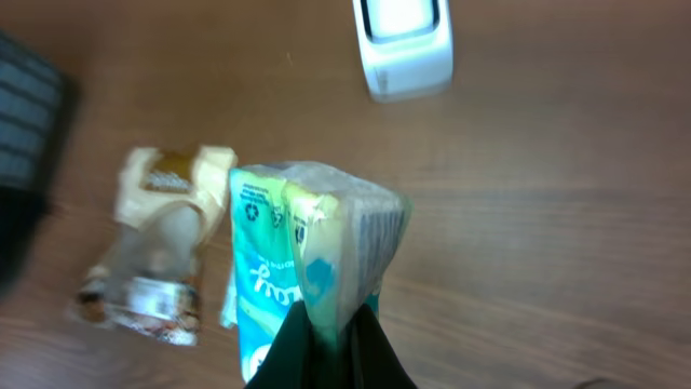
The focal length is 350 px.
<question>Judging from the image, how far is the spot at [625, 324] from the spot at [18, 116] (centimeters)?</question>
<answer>~71.3 cm</answer>
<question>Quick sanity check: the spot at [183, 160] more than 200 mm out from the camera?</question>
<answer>yes</answer>
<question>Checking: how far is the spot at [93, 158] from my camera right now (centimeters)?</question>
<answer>~49.4 cm</answer>
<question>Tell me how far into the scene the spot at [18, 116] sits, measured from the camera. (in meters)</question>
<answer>~0.454 m</answer>
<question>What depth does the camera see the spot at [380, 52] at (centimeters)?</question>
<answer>~33.9 cm</answer>
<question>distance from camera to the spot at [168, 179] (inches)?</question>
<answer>~16.7 in</answer>
